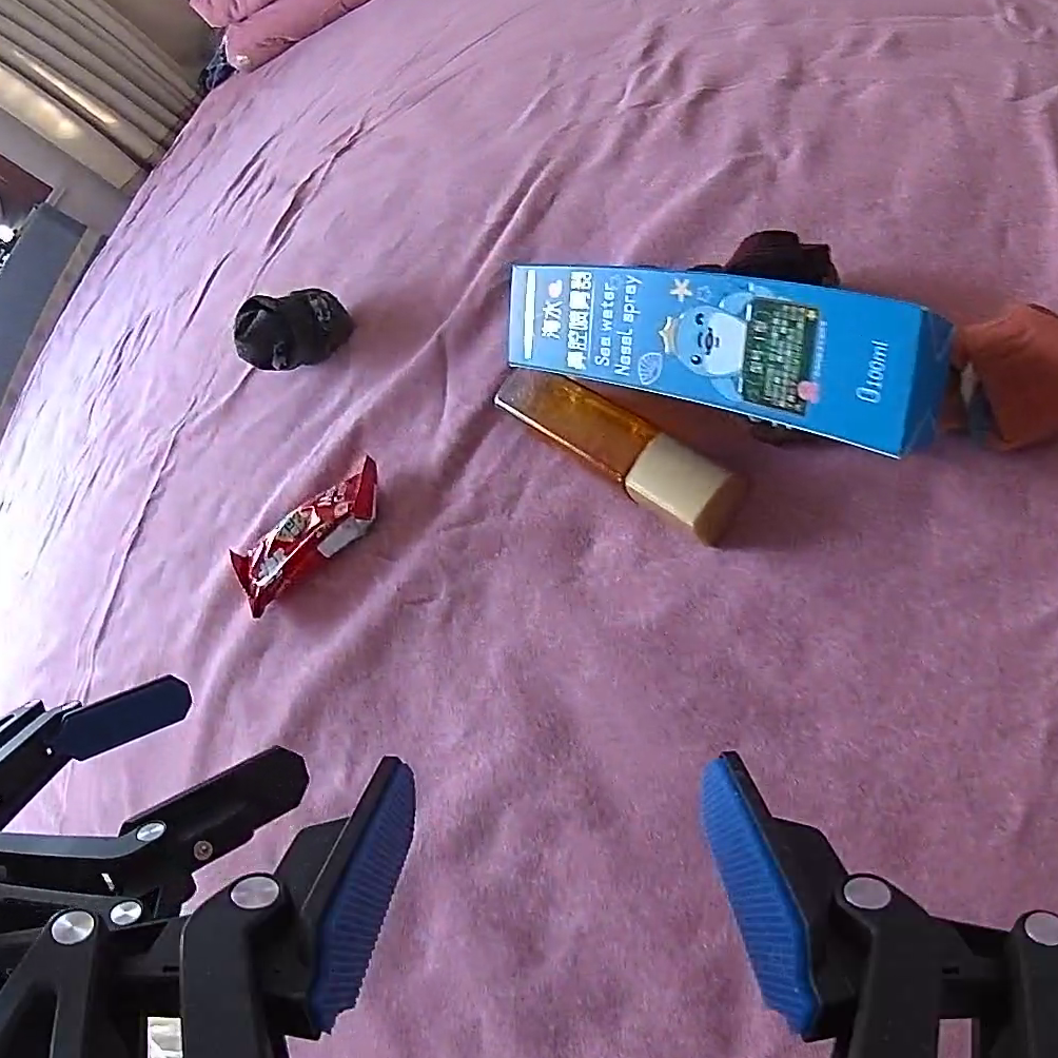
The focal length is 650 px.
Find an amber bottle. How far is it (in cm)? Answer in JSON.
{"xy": [621, 455], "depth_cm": 25.2}
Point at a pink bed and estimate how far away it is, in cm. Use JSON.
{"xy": [926, 689], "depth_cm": 19.7}
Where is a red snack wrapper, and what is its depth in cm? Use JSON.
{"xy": [307, 535], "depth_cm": 32.7}
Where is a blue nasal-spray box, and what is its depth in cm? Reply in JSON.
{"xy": [726, 352], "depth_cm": 19.5}
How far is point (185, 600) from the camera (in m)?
0.401
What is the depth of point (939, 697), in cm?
19.4
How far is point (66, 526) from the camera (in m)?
0.573
